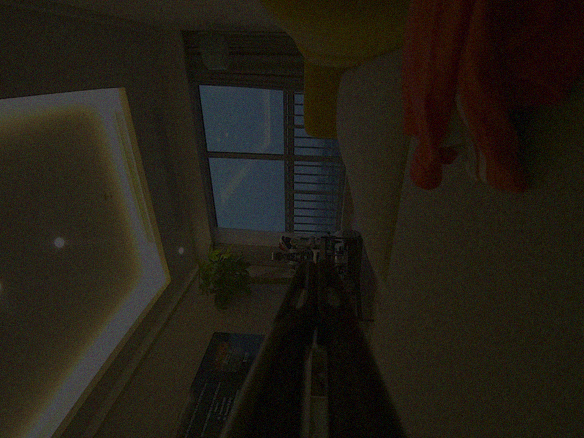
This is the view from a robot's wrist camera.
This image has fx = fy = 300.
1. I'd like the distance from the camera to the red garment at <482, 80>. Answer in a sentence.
In this image, the depth of the red garment at <482, 80> is roughly 0.14 meters.
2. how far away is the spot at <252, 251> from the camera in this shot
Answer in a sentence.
The depth of the spot at <252, 251> is 4.69 meters.
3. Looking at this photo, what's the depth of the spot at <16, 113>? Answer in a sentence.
From the lens, the spot at <16, 113> is about 2.21 meters away.
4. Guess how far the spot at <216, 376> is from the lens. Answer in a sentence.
The distance from the camera to the spot at <216, 376> is 2.87 meters.
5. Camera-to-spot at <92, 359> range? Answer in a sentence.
The camera depth at the spot at <92, 359> is 2.77 meters.
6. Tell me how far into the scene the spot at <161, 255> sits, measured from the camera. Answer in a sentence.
Seen from the camera, the spot at <161, 255> lies at a depth of 3.75 meters.
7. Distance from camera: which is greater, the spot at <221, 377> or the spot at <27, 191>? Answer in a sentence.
Of the spot at <221, 377> and the spot at <27, 191>, the one farther from the camera is the spot at <221, 377>.
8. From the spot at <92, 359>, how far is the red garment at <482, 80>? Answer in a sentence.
As the crow flies, the spot at <92, 359> to the red garment at <482, 80> is 3.54 meters.
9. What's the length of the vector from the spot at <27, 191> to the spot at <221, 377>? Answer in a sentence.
As the crow flies, the spot at <27, 191> to the spot at <221, 377> is 2.22 meters.
